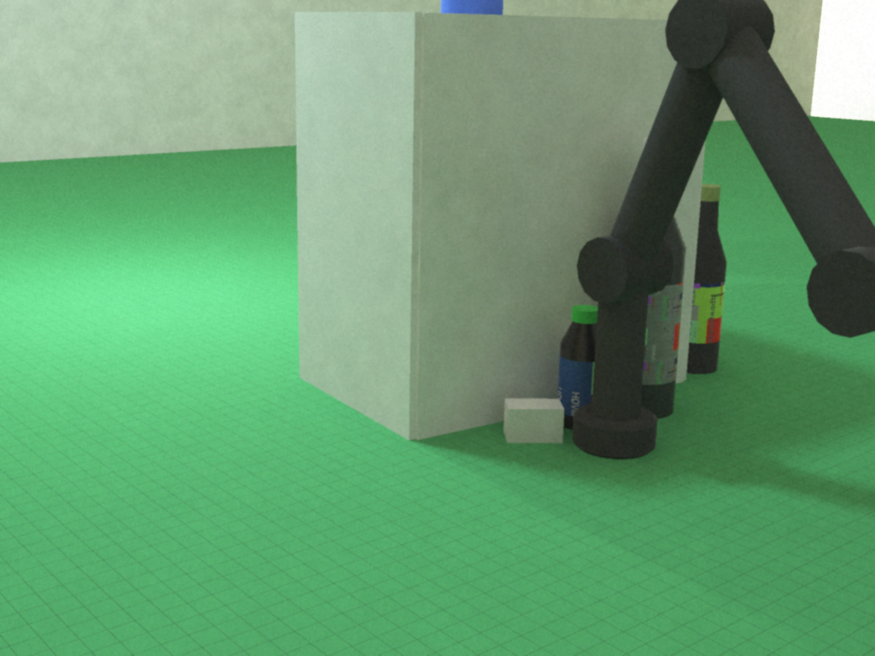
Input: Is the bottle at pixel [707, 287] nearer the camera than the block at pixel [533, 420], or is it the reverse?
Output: The block.
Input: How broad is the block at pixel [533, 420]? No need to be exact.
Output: 6 centimeters.
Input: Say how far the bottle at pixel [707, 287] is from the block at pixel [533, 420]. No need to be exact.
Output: 35 centimeters.
